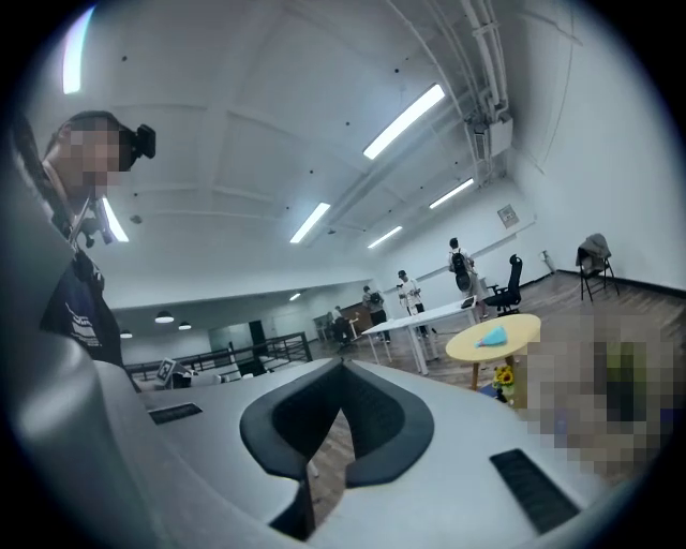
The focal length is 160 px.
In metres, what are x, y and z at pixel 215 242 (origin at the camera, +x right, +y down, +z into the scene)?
(-3.125, -0.786, 3.419)

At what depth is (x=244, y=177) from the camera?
254.6 centimetres

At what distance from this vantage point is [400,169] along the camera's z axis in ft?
10.533

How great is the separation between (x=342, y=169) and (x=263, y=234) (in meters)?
2.740

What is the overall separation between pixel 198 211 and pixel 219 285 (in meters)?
1.756

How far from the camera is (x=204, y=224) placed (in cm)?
300.1

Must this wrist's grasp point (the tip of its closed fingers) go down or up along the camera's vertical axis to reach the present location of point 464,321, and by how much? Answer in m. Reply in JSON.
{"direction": "down", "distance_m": 1.147}

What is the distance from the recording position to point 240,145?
1.958 meters

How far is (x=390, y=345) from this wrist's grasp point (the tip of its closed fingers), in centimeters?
459.5

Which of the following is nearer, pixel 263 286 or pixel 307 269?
pixel 263 286

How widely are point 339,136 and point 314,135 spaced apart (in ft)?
1.415

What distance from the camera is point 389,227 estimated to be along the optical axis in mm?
5246

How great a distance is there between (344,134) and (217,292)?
4269mm

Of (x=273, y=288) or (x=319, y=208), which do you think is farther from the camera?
(x=273, y=288)

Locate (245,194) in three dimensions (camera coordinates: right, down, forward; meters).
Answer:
(-1.985, -1.660, 2.894)

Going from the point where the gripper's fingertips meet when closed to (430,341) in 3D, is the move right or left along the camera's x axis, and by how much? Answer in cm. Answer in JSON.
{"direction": "right", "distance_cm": 149.1}

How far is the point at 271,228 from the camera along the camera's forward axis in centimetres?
418.6

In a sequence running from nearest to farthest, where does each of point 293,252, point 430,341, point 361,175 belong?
1. point 430,341
2. point 361,175
3. point 293,252

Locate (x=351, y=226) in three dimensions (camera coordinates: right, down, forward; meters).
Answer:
(0.310, -1.550, 5.152)

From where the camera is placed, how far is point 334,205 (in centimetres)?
409.1

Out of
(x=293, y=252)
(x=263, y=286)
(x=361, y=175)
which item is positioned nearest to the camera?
(x=361, y=175)

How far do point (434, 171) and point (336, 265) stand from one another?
4340 mm

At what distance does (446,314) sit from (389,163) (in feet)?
10.154

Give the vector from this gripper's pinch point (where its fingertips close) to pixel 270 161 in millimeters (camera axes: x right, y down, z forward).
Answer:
(-1266, -2087, 2330)

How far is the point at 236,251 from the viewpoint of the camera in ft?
12.401

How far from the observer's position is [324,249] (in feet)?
19.112
